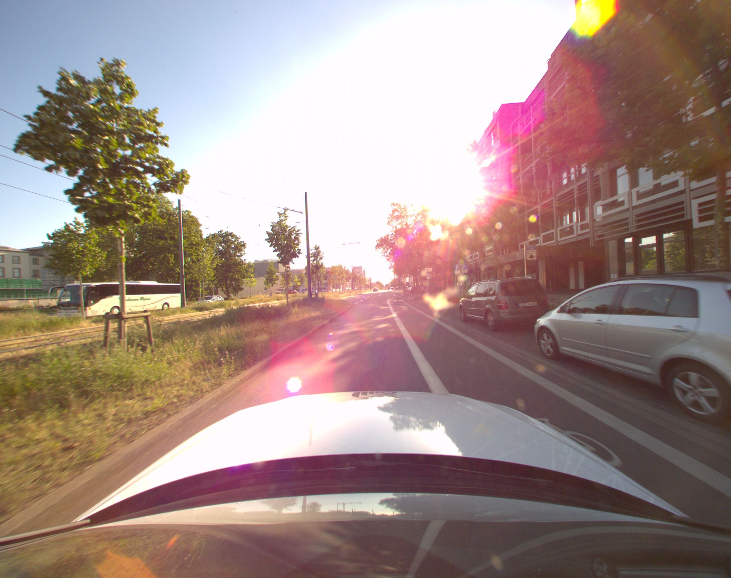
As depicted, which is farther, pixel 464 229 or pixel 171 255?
pixel 171 255

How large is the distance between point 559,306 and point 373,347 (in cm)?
423

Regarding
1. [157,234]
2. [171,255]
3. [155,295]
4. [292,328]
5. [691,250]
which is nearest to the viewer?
[292,328]

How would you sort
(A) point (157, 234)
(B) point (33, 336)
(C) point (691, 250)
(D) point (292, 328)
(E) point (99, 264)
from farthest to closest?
(A) point (157, 234) → (E) point (99, 264) → (C) point (691, 250) → (B) point (33, 336) → (D) point (292, 328)

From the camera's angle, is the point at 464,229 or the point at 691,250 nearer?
the point at 691,250

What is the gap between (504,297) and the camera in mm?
8474

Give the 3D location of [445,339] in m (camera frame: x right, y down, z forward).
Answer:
(2.18, 1.49, 8.00)

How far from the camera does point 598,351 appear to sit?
4339mm

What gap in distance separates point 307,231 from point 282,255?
8.98 meters

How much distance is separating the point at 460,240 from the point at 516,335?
9642 mm

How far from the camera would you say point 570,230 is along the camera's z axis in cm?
2316

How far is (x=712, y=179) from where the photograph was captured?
5162 mm

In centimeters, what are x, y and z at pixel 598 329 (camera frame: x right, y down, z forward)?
(358, 65, 429)

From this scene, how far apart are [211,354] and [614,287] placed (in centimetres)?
733

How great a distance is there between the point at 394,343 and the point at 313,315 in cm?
784

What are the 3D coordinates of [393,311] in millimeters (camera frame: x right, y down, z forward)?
(1544, 1574, 18292)

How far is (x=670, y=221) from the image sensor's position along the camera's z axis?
11468 millimetres

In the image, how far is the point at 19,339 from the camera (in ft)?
34.9

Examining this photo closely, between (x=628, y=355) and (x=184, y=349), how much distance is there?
843 centimetres

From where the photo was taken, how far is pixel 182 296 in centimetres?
3508

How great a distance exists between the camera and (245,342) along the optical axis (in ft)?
23.7

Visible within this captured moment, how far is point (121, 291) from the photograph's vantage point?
5456 millimetres

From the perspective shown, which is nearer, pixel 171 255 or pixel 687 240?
pixel 687 240
